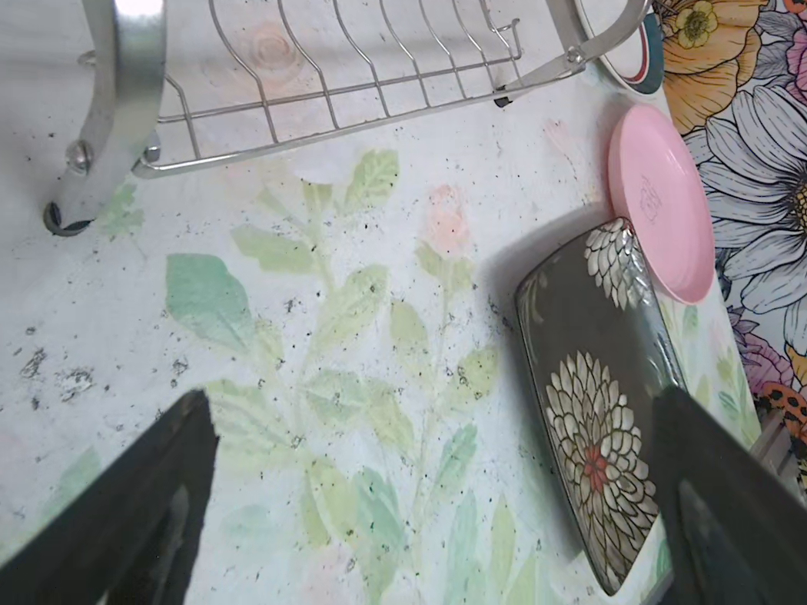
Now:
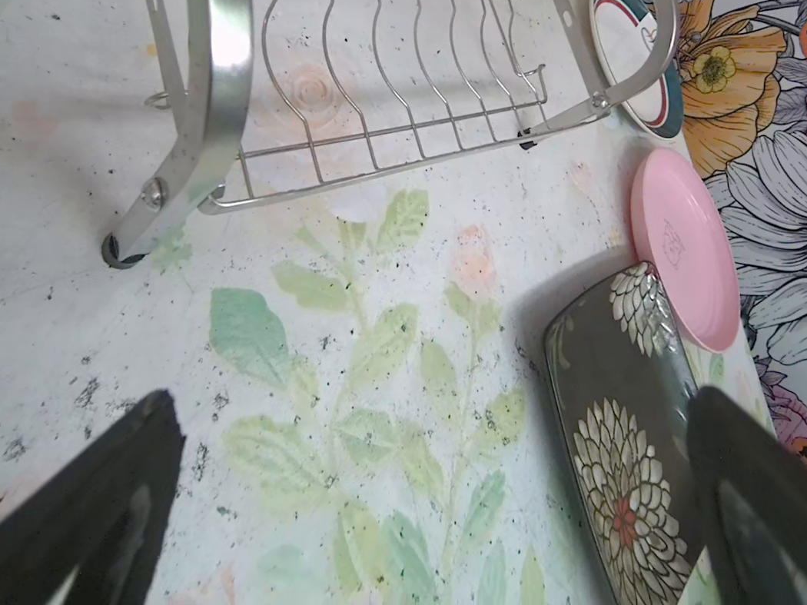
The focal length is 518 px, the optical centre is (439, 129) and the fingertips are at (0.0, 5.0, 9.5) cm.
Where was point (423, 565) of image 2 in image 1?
[393, 517]
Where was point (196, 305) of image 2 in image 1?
[150, 271]
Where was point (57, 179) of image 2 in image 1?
out of view
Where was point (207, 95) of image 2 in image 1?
[114, 48]
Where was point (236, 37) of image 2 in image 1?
out of view
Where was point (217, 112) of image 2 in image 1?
[129, 66]
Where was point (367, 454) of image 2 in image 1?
[335, 414]
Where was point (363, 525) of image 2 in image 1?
[331, 482]
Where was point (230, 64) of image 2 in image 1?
[138, 14]
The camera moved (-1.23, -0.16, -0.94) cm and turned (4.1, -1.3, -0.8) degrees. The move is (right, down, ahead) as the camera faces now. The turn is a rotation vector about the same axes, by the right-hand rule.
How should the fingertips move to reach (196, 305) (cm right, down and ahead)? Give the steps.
In image 1: (150, 271)
Lens distortion: small
Corrected for the turn = (150, 271) rotated by (-4.1, 1.3, 0.8) degrees = (157, 306)
Shift in x = 157 − 196 = -39 px
Pixels from centre = 157 − 439 = -282 px
Depth = (focal length × move right − pixels from centre × move ahead) / shift = (518 × (-1.23) − (-282) × (-0.94)) / (-39) = (-637.14 − 265.08) / (-39) = -902.22 / (-39) = 23.1 cm
Right of the camera ≈ -10.9 cm
Down from the camera ≈ 7.4 cm
Offset = (right, down, depth) − fingertips = (-10.9, 7.4, 23.1) − (0.0, 5.0, 9.5) = (-10.9, 2.4, 13.6) cm
Would closing now pinch that exact spot? no
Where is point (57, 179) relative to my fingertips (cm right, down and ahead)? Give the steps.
In image 1: out of view, so can't triangulate
Depth ≈ 21.2 cm
Right of the camera ≈ -15.7 cm
Down from the camera ≈ 1.9 cm
Offset = (right, down, depth) − fingertips = (-15.7, 1.9, 21.2) − (0.0, 5.0, 9.5) = (-15.7, -3.1, 11.7) cm
Would closing now pinch that exact spot? no
